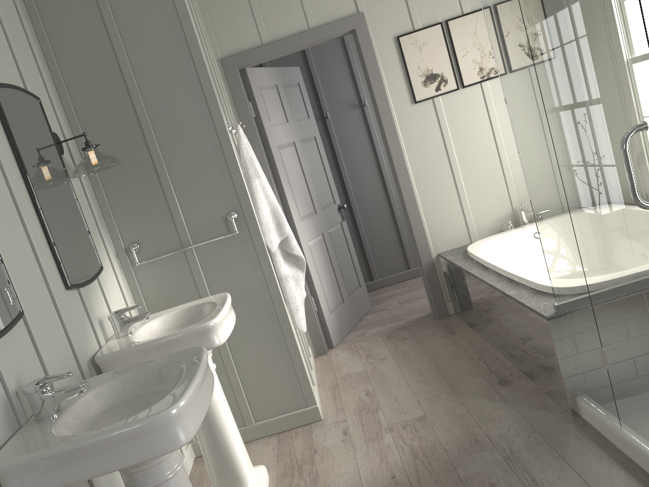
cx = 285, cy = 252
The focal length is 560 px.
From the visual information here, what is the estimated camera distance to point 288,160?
162 inches

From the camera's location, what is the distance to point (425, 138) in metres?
3.88

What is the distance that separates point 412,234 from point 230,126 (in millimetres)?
1645

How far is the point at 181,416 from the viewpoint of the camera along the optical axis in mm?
1448

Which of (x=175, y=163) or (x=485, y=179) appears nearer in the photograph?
(x=175, y=163)

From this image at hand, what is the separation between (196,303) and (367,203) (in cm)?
291

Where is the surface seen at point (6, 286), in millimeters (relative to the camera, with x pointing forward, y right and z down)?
(1793, -894, 109)

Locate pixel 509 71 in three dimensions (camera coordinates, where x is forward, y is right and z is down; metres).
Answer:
(2.10, 0.84, -0.68)

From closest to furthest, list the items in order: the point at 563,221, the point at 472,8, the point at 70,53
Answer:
the point at 563,221 → the point at 70,53 → the point at 472,8

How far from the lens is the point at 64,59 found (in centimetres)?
282

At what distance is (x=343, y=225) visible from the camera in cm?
465

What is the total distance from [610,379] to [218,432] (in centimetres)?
158

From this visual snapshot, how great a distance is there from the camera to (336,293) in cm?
434

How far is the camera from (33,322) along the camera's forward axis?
190 cm

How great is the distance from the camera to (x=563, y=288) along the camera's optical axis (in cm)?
222

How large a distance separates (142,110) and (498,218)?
8.35 feet

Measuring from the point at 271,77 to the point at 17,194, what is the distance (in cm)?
248

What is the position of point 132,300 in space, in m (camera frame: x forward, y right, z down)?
(2.97, -0.81, 0.25)

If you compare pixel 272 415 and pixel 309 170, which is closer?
pixel 272 415

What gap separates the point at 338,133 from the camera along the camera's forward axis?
5160mm

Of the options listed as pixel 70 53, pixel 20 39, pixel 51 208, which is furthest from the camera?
pixel 70 53

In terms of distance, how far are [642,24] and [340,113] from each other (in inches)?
153

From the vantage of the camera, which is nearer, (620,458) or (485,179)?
(620,458)
